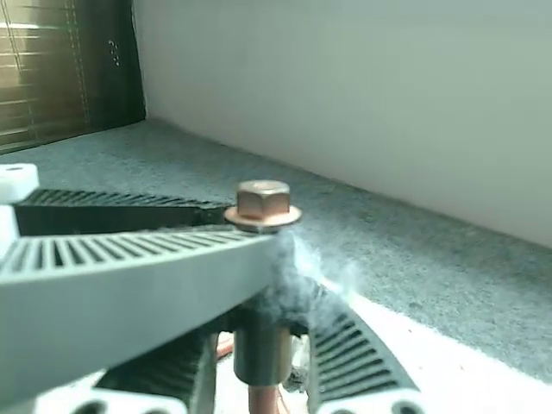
Of the spot at pixel (291, 398) and the spot at pixel (165, 382), which lies nearer to the camera?

spot at pixel (165, 382)

How do the spot at pixel (407, 216) and the spot at pixel (217, 128) compare, which is closer to the camera?

spot at pixel (407, 216)

The spot at pixel (165, 382) and the spot at pixel (146, 91): distance? (Unit: millimeters) Digits only.

737

From the camera, how far is the spot at pixel (146, 91)? (Unit: millimeters) Digits only.

731

